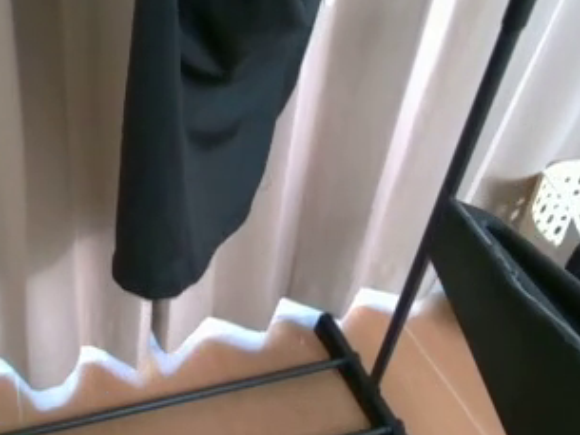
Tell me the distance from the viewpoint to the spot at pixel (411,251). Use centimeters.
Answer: Around 137.5 cm
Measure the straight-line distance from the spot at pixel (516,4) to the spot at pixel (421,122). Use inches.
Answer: Around 17.0 in
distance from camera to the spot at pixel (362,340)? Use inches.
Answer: Around 54.1 in
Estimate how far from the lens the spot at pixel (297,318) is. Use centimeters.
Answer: Around 138.4 cm
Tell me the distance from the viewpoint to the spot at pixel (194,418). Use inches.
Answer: Around 44.8 in
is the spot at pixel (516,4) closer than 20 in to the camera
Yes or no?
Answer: No
